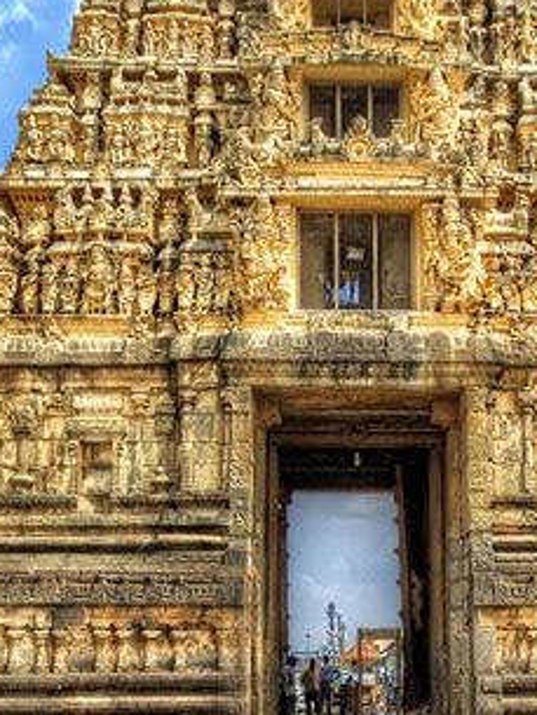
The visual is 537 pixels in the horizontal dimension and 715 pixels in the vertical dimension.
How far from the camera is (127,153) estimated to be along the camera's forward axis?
16560mm

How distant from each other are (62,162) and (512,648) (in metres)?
10.3

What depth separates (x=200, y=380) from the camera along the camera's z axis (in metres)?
14.7

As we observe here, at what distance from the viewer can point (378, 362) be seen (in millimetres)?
13771

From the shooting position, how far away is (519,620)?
12712 mm

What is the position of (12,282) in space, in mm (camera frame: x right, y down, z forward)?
(-3904, -1131, 15702)

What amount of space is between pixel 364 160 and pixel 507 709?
8134 millimetres

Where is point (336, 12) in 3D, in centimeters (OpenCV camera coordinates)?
(120, -595, 1768)

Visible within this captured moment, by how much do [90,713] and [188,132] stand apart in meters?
9.32

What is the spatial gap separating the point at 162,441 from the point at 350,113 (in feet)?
20.8

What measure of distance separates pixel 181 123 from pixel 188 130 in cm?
16

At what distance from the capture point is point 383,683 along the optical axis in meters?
28.6

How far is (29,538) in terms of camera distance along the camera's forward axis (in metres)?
14.6

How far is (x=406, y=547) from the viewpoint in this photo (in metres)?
19.8

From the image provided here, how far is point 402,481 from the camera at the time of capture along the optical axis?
19710mm

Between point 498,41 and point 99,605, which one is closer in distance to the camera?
point 99,605

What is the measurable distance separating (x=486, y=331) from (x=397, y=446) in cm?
326

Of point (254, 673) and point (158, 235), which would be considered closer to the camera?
point (254, 673)

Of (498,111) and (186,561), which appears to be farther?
(498,111)

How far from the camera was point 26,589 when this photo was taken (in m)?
13.1

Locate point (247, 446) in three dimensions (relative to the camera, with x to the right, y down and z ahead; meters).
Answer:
(-0.29, 1.25, 13.90)
